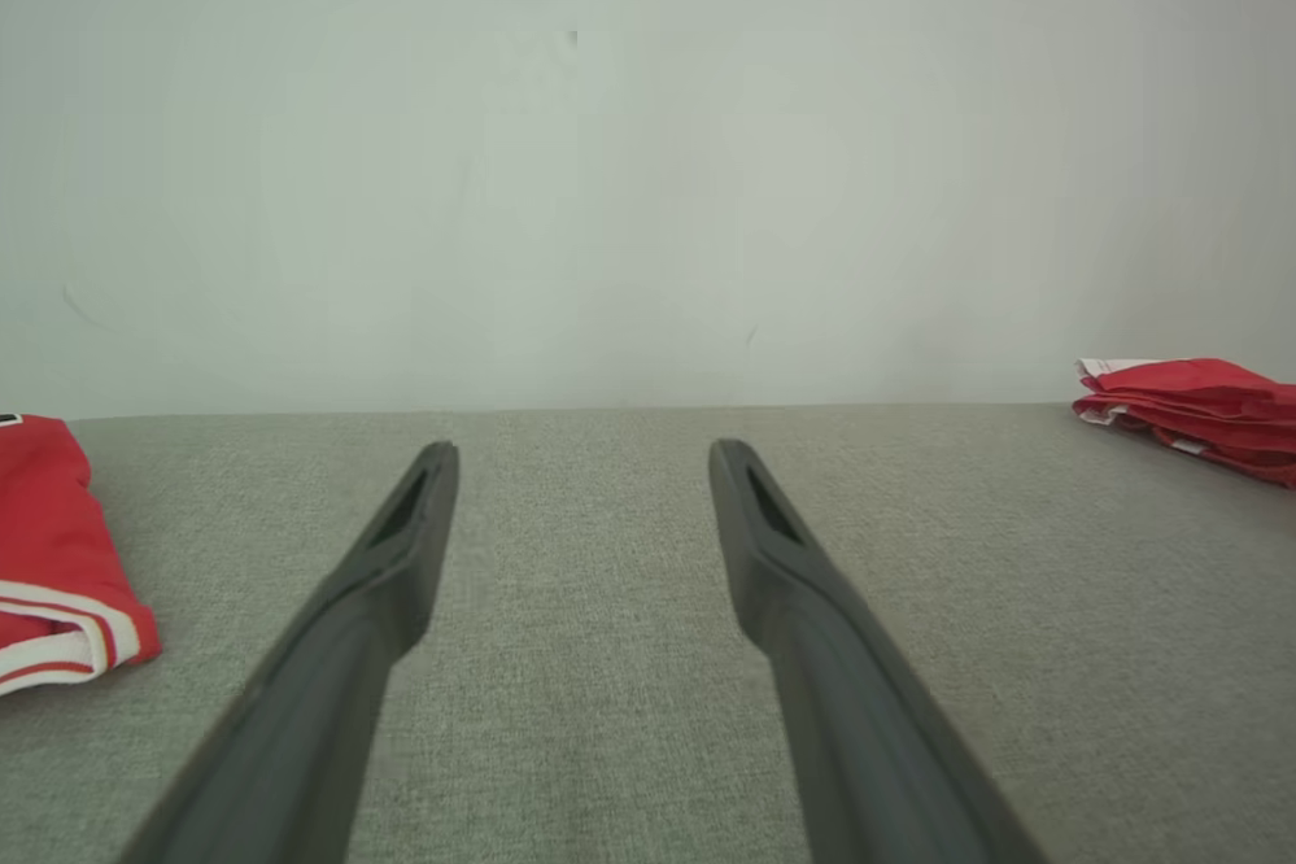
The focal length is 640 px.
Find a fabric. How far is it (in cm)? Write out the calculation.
Location: (1196, 410)
Opposite edges: (1232, 467), (1256, 374)
Size in pixels = sqrt((1256 - 1232)**2 + (467 - 374)**2) = 96 px
Actual size ~ 5.7 cm
Depth = focal length * actual size / size in pixels = 640 * 5.7 / 96 = 38.0 cm
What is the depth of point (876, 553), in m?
0.269
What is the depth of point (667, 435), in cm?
37.0
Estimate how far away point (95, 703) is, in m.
0.188
